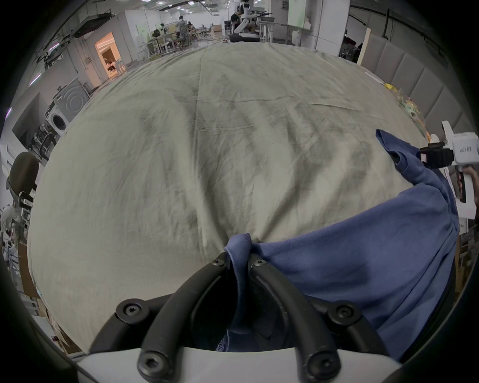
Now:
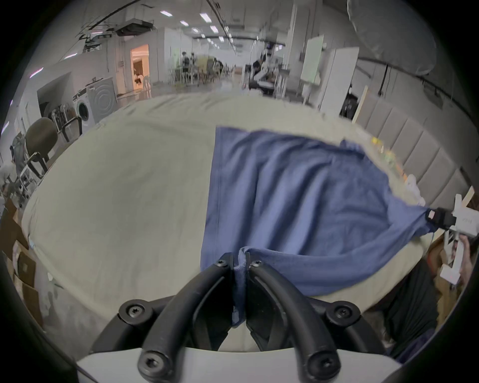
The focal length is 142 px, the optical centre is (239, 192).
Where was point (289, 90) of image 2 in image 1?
[277, 39]
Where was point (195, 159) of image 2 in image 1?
[119, 153]
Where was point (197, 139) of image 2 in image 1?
[131, 116]
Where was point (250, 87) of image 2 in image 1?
[232, 41]
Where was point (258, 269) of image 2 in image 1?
on the gripper
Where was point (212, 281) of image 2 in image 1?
on the gripper
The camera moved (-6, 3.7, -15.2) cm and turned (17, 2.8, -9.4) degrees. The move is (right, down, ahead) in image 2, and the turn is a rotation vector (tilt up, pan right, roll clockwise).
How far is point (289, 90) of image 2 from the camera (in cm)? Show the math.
In image 1: (277, 39)
Lens distortion: too large to triangulate
Estimated depth: about 428.9 cm
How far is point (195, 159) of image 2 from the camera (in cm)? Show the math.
In image 1: (119, 153)
Lens distortion: too large to triangulate
Estimated depth: about 29.4 cm
